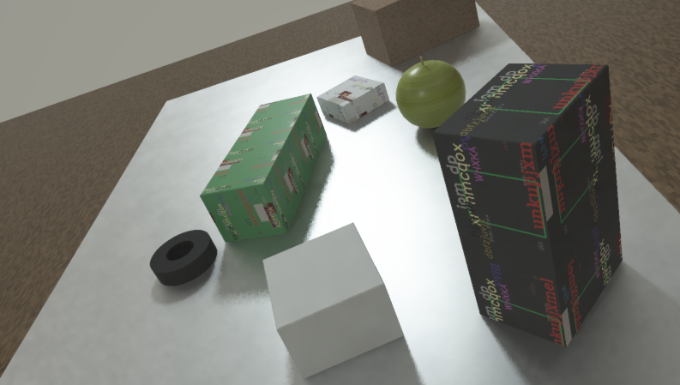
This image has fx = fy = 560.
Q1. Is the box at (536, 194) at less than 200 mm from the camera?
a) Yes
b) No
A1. b)

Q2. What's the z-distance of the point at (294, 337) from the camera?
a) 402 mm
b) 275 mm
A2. a)

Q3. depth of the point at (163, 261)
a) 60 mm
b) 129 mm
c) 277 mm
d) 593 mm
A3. d)

